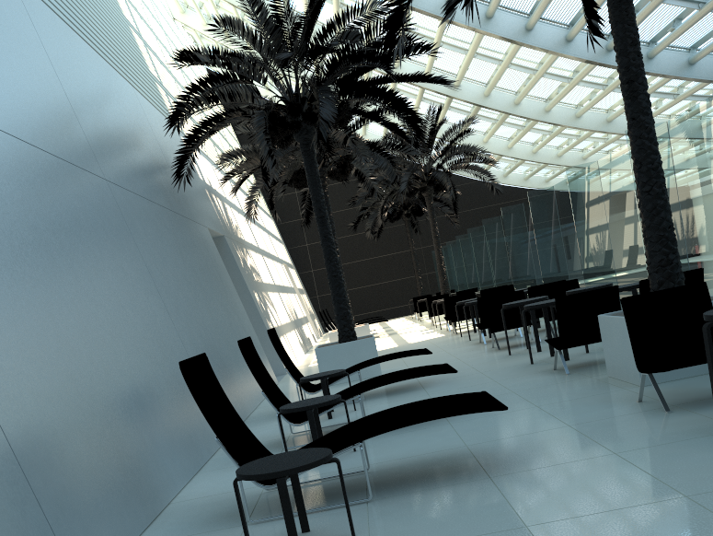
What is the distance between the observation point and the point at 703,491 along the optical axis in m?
4.05

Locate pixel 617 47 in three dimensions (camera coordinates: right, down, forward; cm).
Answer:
(245, -203, 807)

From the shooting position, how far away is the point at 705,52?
1892cm

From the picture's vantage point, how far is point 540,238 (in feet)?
52.3

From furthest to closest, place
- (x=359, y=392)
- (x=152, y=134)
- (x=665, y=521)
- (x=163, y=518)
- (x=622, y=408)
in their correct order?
(x=152, y=134), (x=359, y=392), (x=622, y=408), (x=163, y=518), (x=665, y=521)

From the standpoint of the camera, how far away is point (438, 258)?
26.9 metres

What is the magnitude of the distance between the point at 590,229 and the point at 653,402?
6850 mm

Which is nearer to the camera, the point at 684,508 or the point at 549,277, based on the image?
the point at 684,508

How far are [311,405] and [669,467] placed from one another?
3.05 metres

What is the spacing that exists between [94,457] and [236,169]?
13.7m

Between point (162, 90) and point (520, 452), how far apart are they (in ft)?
48.5

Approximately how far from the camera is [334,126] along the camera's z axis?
1380 centimetres

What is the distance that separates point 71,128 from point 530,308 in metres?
5.98

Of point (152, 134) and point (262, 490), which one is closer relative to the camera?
point (262, 490)

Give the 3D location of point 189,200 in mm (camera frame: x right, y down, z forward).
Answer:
(-3057, -1212, 14987)

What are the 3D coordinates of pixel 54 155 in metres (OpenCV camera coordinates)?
(-2.86, -1.05, 7.78)

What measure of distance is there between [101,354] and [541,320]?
13.1m

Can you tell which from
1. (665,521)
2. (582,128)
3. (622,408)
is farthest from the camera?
(582,128)

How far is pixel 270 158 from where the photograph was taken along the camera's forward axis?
38.9ft

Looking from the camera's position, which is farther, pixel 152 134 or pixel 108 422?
pixel 152 134

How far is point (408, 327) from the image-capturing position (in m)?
27.2

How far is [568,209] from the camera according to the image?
15231 millimetres

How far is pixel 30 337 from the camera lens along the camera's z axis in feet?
17.1
